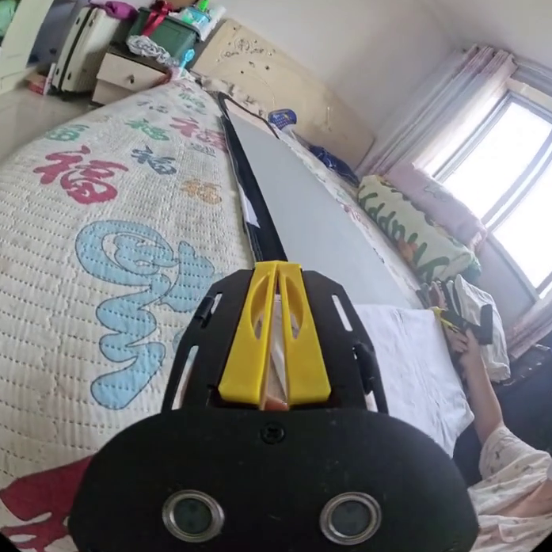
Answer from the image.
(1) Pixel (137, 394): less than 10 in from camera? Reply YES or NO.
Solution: YES
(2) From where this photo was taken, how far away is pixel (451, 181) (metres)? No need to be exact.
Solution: 2.34 m or so.
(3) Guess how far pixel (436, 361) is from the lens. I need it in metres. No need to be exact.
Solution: It's about 0.59 m away.
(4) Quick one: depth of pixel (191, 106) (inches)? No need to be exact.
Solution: That's 38 in.
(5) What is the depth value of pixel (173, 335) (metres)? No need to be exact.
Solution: Depth: 0.24 m.
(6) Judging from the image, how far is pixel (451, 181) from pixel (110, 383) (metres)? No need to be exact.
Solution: 3.67 m or so.
